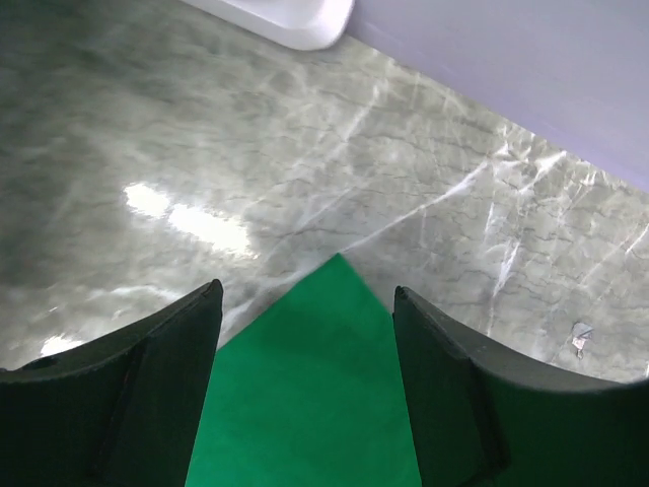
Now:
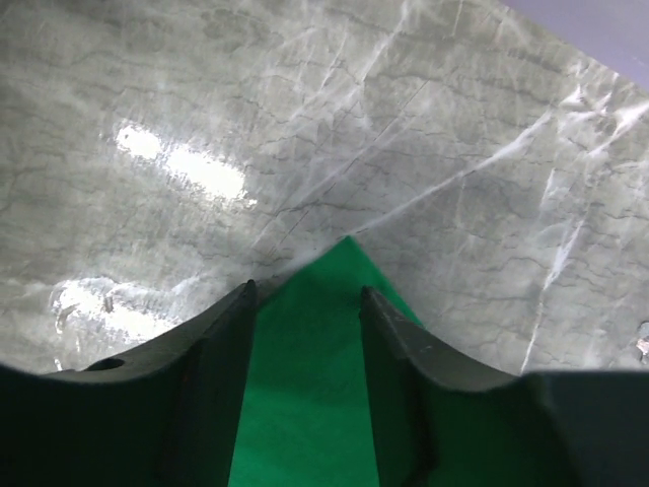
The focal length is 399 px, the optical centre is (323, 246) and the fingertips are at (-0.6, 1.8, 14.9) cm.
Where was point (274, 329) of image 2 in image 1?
[281, 327]
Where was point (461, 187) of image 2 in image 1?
[423, 216]
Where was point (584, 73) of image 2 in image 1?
[509, 133]
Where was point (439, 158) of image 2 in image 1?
[405, 195]
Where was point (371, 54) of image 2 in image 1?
[352, 121]
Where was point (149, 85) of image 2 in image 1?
[191, 143]
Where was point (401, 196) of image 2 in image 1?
[377, 223]
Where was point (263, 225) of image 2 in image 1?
[273, 245]
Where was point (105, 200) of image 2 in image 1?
[155, 226]
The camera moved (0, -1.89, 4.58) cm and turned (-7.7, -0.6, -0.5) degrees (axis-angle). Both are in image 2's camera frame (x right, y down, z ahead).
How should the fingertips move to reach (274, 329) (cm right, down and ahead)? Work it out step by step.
In image 1: (281, 327)
Lens distortion: small
With the camera's turn undone = (281, 327) rotated by (7.7, 0.6, 0.5) degrees = (285, 272)
Parallax in y = 272 - 329 = -57 px
Pixels from centre = 272 - 246 = 26 px
Depth = (focal length * move down - pixels from centre * move ahead) / parallax = (399 * (-1.89) - 26 * 4.58) / (-57) = (-754.11 - 119.08) / (-57) = -873.19 / (-57) = 15.3 cm
Right of the camera = (x - centre x) * depth / focal length = (274 - 323) * 15.3 / 399 = -1.9 cm
Down from the camera = (y - centre y) * depth / focal length = (329 - 246) * 15.3 / 399 = 3.2 cm
Offset = (right, down, depth) - fingertips = (-1.9, 3.2, 15.3) - (-0.6, 1.8, 14.9) = (-1.3, 1.4, 0.4) cm
If I closed now, would that point be between the fingertips? maybe
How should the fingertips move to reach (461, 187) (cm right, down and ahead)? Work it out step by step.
In image 1: (423, 216)
Lens distortion: small
With the camera's turn undone = (423, 216) rotated by (7.7, 0.6, 0.5) degrees = (430, 162)
Parallax in x = 430 - 461 = -31 px
Pixels from centre = 430 - 323 = 107 px
Depth = (focal length * move right - pixels from centre * move ahead) / parallax = (399 * 0 - 107 * 4.58) / (-31) = (0 - 490.06) / (-31) = -490.06 / (-31) = 15.8 cm
Right of the camera = (x - centre x) * depth / focal length = (461 - 323) * 15.8 / 399 = 5.5 cm
Down from the camera = (y - centre y) * depth / focal length = (187 - 246) * 15.8 / 399 = -2.3 cm
Offset = (right, down, depth) - fingertips = (5.5, -2.3, 15.8) - (-0.6, 1.8, 14.9) = (6.1, -4.1, 0.9) cm
If I closed now, would that point be between the fingertips? no
